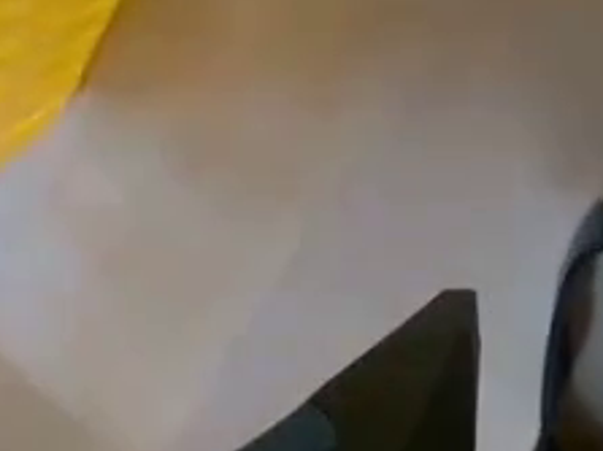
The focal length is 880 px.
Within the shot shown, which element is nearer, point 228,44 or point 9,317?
point 228,44

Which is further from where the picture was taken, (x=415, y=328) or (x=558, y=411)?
(x=558, y=411)

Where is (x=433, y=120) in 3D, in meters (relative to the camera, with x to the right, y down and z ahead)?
(0.020, -0.016, 0.133)

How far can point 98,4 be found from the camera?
13.9 centimetres

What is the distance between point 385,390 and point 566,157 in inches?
2.44

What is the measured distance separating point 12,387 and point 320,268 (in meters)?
0.079

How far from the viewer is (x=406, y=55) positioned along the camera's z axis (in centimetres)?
13.1

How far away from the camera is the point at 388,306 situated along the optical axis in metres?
0.149

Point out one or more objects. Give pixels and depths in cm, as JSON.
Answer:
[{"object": "black shoe", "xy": [601, 363], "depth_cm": 11.5}]

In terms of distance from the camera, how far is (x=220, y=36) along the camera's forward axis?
145 millimetres

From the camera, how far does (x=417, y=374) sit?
0.080 m

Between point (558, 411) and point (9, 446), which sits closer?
point (558, 411)

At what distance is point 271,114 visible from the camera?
14.6 centimetres

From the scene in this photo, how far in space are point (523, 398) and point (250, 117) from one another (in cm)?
6.4

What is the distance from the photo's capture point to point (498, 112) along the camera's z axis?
0.127 m

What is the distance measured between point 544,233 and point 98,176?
8.1cm

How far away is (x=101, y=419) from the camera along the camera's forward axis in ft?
0.620

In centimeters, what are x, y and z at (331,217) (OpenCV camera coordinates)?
(0.5, -0.1, 14.7)
